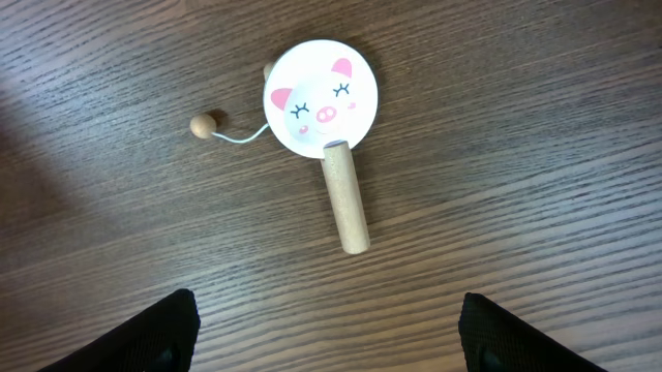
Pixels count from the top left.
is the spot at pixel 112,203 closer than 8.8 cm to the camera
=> Nope
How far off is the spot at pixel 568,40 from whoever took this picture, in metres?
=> I'd say 0.146 m.
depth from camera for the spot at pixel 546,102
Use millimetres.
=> Depth: 156 mm.
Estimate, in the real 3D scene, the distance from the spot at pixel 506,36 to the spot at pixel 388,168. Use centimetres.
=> I get 7.8 cm.
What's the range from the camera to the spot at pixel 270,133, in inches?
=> About 6.5 in from the camera.
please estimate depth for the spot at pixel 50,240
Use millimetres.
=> 192 mm, roughly.
